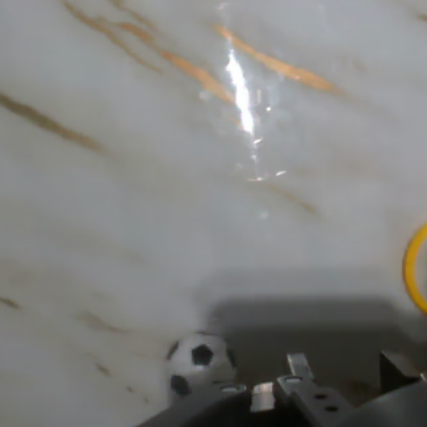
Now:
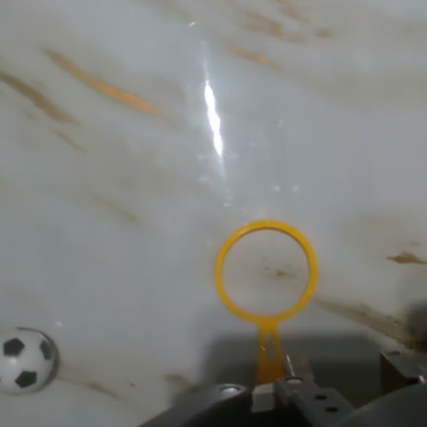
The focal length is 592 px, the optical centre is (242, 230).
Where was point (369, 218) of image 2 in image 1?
out of view
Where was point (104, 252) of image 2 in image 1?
[281, 249]
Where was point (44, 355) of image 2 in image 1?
[231, 363]
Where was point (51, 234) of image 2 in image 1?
[224, 230]
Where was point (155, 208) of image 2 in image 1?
[336, 199]
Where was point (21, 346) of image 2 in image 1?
[210, 354]
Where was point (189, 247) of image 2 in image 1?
[375, 242]
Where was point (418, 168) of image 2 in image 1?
out of view
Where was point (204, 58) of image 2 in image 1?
[390, 28]
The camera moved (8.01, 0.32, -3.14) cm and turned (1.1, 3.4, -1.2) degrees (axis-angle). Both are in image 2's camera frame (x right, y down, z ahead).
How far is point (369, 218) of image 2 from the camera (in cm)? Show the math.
In image 1: out of view, so can't triangulate
Depth ≈ 34.4 cm
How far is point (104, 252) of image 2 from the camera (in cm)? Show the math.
In image 1: (281, 249)
Lens distortion: small
With the camera's turn undone = (281, 249) rotated by (-1.1, -3.4, 1.2) degrees = (245, 261)
Parallax in x = 245 - 104 = 141 px
Pixels from centre = 245 - 242 = 3 px
Depth = (focal length × move right - pixels from centre × move ahead) / parallax = (592 × 8.01 - 3 × (-3.14)) / 141 = (4741.92 - (-9.42)) / 141 = 4751.34 / 141 = 33.7 cm
